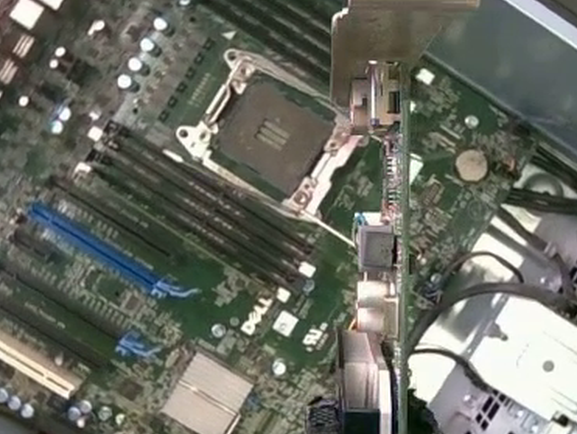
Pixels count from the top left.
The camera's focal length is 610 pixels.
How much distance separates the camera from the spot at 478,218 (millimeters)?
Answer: Close to 377 mm.
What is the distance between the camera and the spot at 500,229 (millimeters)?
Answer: The spot at 500,229 sits about 389 mm away.
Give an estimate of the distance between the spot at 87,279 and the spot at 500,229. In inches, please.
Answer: The distance is about 10 in.
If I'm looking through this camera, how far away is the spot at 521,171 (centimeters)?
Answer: Somewhere near 37 cm.
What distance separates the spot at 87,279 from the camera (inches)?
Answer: 15 in from the camera.
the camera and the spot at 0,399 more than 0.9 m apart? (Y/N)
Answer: N
